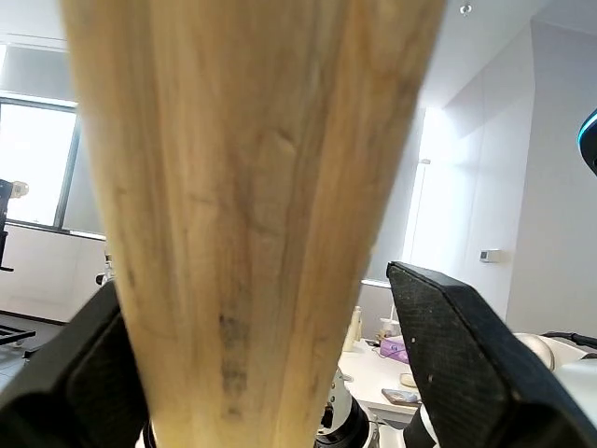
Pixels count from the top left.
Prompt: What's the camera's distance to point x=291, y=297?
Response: approximately 5.5 centimeters

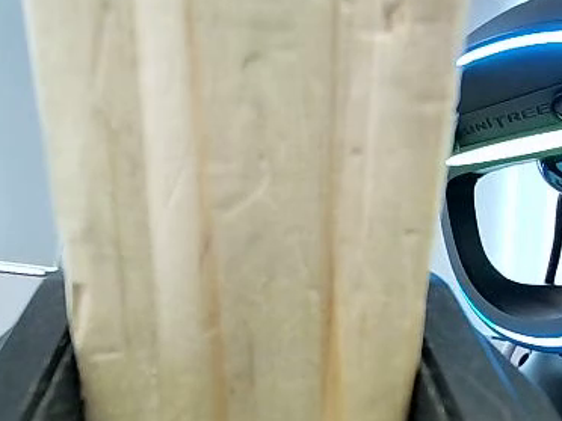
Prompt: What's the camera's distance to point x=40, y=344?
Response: approximately 6.0 centimeters

